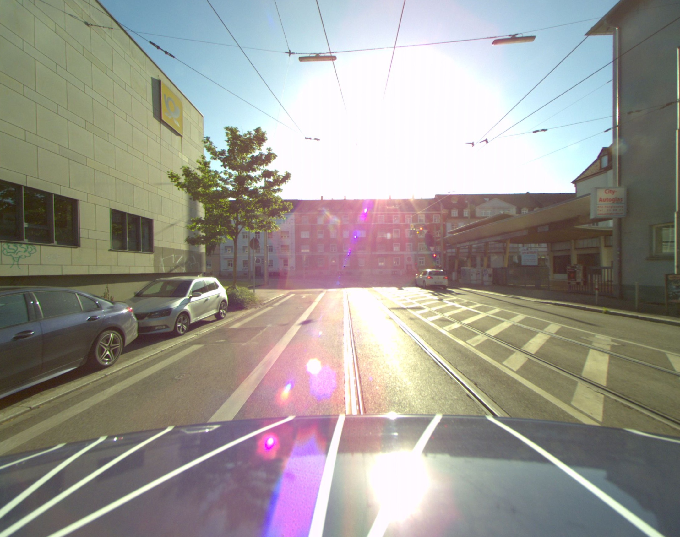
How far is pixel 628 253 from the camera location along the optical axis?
1207 centimetres

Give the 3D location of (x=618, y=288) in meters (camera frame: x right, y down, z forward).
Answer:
(12.26, 0.89, 12.43)

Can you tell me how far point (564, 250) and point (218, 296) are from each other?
3540 centimetres

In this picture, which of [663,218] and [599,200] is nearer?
[663,218]

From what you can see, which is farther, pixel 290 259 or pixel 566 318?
pixel 290 259

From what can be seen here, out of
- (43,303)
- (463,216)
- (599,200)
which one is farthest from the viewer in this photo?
(463,216)

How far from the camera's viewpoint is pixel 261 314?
37.4 ft

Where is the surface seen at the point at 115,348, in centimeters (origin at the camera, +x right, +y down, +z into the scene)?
(-398, 141, 508)

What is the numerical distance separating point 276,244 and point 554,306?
61.6 meters

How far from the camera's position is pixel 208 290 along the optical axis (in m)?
9.00

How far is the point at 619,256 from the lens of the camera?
1245cm

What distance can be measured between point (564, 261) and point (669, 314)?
26.2 metres

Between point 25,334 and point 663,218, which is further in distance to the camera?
point 663,218

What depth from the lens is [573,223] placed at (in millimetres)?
15905

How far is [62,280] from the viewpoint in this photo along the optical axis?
9.58m

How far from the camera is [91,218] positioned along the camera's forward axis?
414 inches

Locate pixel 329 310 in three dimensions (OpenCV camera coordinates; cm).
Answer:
(-45, 169, 1163)

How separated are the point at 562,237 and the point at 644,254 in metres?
17.4

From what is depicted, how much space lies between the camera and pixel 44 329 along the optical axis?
13.1ft

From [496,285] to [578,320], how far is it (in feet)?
48.4

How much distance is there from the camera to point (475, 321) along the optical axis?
8556 mm

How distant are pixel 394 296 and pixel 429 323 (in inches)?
307

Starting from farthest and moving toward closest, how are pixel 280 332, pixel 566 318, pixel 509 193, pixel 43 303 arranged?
pixel 509 193 > pixel 566 318 > pixel 280 332 > pixel 43 303
